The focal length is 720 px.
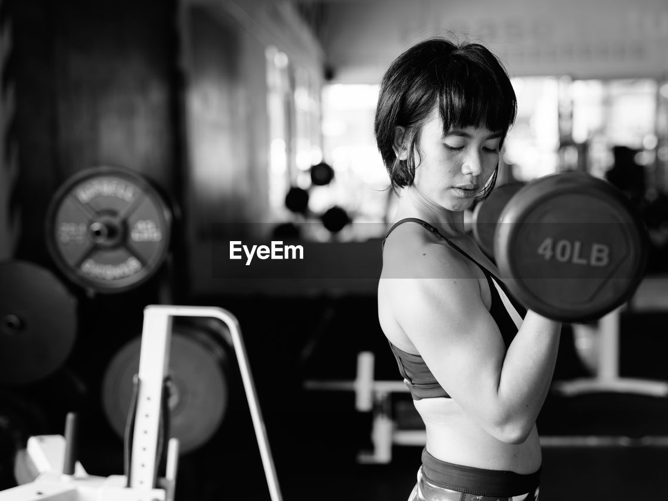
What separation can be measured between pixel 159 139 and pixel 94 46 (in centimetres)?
92

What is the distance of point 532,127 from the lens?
392 inches

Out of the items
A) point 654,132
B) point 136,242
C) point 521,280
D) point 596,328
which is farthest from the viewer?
point 654,132

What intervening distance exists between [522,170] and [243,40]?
325 cm

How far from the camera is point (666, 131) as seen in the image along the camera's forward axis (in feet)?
31.1

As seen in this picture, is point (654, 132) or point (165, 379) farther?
point (654, 132)

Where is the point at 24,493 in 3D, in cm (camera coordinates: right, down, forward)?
(-66, 52, 153)

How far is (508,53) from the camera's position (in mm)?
6389

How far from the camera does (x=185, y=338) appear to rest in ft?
7.81

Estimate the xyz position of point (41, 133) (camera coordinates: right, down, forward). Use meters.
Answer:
(-1.23, -0.49, 3.01)

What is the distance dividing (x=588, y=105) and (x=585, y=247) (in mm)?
10113

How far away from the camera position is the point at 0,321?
2357 mm

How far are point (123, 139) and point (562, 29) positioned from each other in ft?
15.9

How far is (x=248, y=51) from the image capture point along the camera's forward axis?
6510 millimetres

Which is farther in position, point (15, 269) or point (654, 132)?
point (654, 132)

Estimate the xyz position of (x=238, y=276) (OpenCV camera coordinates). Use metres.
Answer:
(-0.13, 0.04, 1.00)

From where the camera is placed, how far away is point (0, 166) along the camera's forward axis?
9.46 feet

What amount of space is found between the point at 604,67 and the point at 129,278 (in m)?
7.98

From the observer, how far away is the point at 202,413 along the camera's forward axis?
7.80 feet

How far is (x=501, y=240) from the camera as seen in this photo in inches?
24.8

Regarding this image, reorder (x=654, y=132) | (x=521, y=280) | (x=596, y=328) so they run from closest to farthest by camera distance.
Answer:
(x=521, y=280)
(x=596, y=328)
(x=654, y=132)

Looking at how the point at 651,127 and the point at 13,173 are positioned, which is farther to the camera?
the point at 651,127

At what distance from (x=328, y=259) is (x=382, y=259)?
155 millimetres
